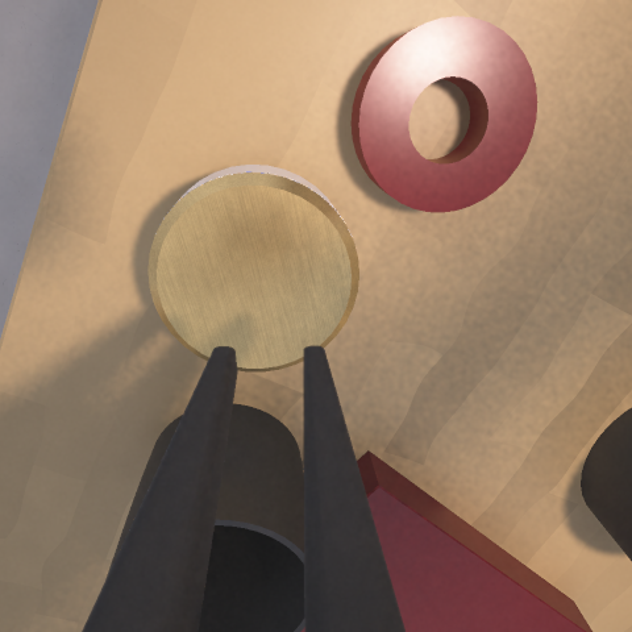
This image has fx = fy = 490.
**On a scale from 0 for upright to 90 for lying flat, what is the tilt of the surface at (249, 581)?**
1 degree

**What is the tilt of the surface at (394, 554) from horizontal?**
0 degrees

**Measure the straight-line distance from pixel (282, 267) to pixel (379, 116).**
2.7 inches

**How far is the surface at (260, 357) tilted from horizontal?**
0 degrees

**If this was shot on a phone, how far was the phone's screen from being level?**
24 degrees

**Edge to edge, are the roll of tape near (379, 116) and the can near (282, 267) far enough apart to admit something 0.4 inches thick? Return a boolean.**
true

